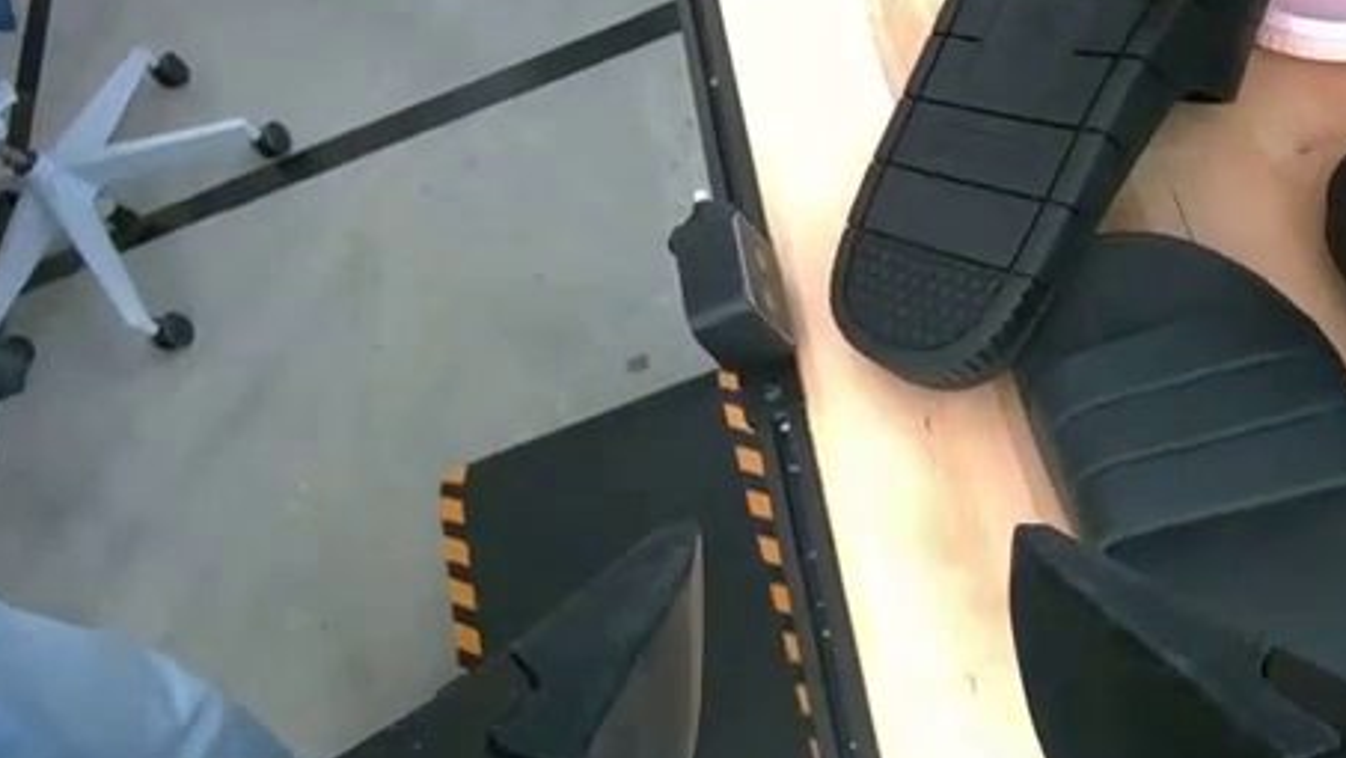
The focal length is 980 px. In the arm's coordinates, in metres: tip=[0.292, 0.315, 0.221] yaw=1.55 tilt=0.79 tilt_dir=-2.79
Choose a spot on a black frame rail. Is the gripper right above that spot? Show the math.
Black frame rail: pixel (812, 584)
Going straight down, the gripper lands at: (1070, 696)
Error right in the picture ≈ -0.086 m
Error up in the picture ≈ 0.040 m
Picture right, in the arm's axes = (cos(yaw), sin(yaw)) = (cos(1.55), sin(1.55)) = (0.021, 1.000)
Picture up, in the arm's axes = (-sin(yaw), cos(yaw)) = (-1.000, 0.021)
Move = error right × picture right + error up × picture up = -0.086 × (0.021, 1.000) + 0.040 × (-1.000, 0.021) = (-0.042, -0.085) m
Goal = tip + move = (0.292, 0.315) + (-0.042, -0.085) = (0.250, 0.230) m
Distance to move = √((-0.042)² + (-0.085)²) = 0.095 m
Lined up (within 0.02 m)? 0.095 ≥ 0.02, so no
